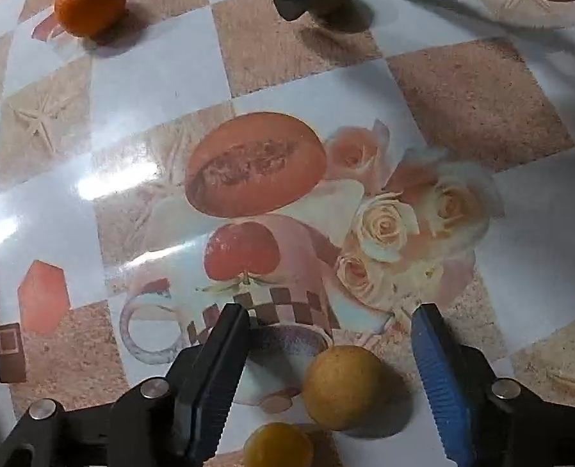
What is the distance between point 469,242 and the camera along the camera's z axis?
0.127m

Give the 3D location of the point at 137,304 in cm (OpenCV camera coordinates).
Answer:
(-5.5, 2.6, 13.5)

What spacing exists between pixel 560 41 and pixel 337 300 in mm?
168

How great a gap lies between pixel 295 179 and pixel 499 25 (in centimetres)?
12.6

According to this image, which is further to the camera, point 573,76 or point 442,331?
point 573,76

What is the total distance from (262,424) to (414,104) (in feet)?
0.427

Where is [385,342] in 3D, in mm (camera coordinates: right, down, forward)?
(31, 36, 123)

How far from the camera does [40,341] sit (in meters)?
0.135

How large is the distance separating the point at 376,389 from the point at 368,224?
0.056 meters

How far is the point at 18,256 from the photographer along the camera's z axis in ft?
0.478

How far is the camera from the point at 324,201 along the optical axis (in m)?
0.137

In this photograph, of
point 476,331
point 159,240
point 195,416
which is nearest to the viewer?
point 195,416

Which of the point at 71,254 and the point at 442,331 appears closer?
the point at 442,331

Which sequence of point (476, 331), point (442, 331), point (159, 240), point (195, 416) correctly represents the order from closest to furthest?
point (195, 416) → point (442, 331) → point (476, 331) → point (159, 240)

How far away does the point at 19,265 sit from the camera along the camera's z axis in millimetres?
144

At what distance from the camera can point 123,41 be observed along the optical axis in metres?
0.169

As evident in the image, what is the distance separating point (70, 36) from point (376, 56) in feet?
0.547

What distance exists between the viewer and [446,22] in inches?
6.00

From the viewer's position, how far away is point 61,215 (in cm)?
14.8

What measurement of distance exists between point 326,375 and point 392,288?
0.039m

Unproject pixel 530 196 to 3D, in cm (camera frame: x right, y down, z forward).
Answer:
(9.1, -1.3, 12.8)

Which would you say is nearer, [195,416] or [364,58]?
[195,416]

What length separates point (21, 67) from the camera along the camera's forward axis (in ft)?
0.579
